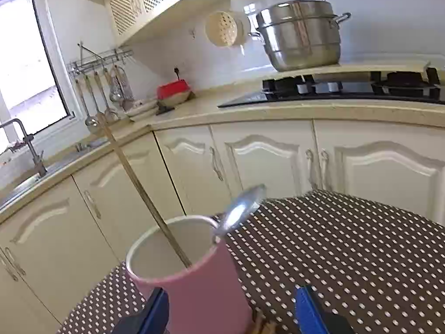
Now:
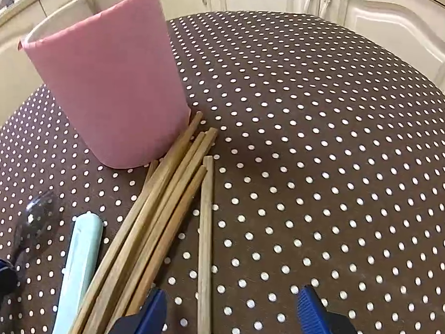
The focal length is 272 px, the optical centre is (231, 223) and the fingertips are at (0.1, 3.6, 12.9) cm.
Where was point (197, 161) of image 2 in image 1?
out of view
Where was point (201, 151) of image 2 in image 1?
out of view
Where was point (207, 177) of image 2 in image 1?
out of view
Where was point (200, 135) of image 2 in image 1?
[265, 329]
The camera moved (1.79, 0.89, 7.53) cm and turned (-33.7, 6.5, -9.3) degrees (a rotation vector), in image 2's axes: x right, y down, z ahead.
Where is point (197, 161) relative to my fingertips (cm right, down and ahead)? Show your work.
Same point in image 1: out of view, so can't triangulate
Depth by eye ≈ 15.4 cm
Right of the camera = (x - centre x) × depth / focal length = (197 - 231) × 15.4 / 272 = -1.9 cm
Down from the camera = (y - centre y) × depth / focal length = (161 - 223) × 15.4 / 272 = -3.5 cm
From the fingertips = (right, down, depth) - fingertips = (-1.9, -3.5, 15.4) - (0.1, 3.6, 12.9) = (-2.0, -7.1, 2.5) cm
Is that point where the fingertips would close? no
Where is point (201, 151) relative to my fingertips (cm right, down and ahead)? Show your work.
Same point in image 1: out of view, so can't triangulate
Depth by eye ≈ 15.7 cm
Right of the camera ≈ -1.8 cm
Down from the camera ≈ -4.3 cm
From the fingertips = (right, down, depth) - fingertips = (-1.8, -4.3, 15.7) - (0.1, 3.6, 12.9) = (-1.9, -7.9, 2.8) cm
Is that point where the fingertips would close? no
